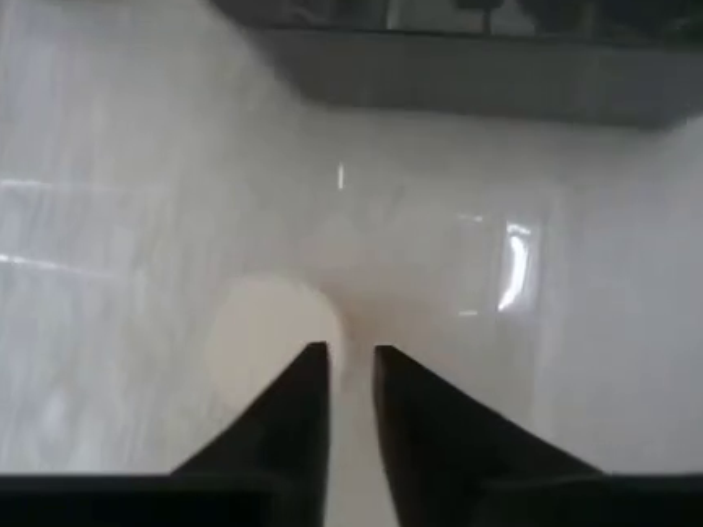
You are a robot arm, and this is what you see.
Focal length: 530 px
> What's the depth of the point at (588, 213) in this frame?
22.9 cm
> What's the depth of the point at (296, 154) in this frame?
23.7 cm
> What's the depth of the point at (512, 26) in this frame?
14.9 cm
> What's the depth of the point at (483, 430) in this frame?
7.0 cm
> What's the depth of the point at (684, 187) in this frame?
22.7 cm
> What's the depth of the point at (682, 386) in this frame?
22.6 cm
